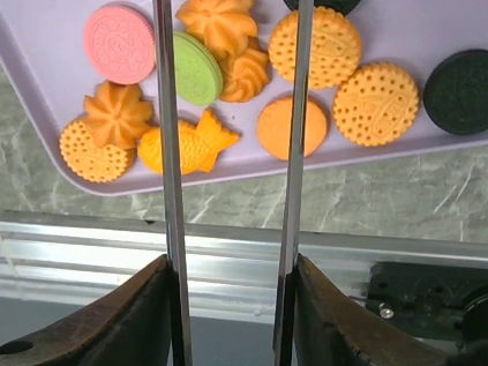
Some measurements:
Compared with panning left, does panning the camera right carry less or more chance of the cookies blocking the middle of the view?
More
Would tapping the cookies from the left move it closer to the middle of the image?
No
